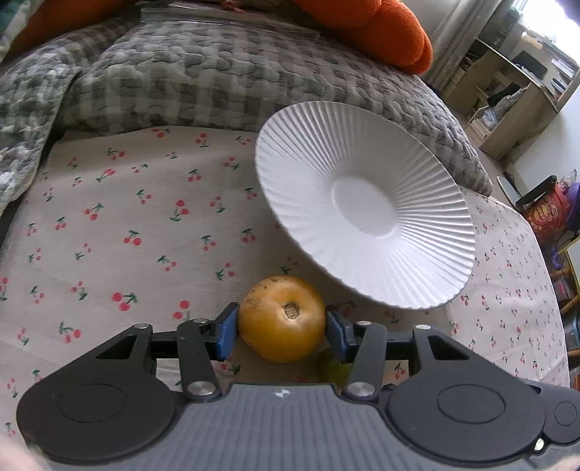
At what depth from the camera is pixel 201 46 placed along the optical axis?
0.663 feet

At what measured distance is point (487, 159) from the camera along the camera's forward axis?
1.384m

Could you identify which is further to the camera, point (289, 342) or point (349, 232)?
point (349, 232)

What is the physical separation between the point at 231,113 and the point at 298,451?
25.5 cm

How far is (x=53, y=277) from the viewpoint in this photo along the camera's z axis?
0.138 m

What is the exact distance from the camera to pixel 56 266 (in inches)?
5.60

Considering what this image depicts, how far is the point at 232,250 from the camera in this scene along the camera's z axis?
187mm

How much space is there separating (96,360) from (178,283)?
10.5 centimetres

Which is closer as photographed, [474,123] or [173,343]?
[173,343]

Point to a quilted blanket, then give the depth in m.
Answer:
[218, 83], 0.208 m

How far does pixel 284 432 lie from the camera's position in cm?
4.6

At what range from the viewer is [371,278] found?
167mm

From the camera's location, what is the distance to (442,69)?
1.523 metres

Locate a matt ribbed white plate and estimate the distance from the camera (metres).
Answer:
(366, 221), 0.225 metres

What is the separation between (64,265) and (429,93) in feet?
1.641

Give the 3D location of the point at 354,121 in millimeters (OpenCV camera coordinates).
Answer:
(75, -130, 249)

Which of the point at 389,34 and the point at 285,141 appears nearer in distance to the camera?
the point at 285,141

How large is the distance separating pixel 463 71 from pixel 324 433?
2.471m

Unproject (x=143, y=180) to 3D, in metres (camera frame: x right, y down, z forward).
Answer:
(-0.111, -0.053, 0.191)
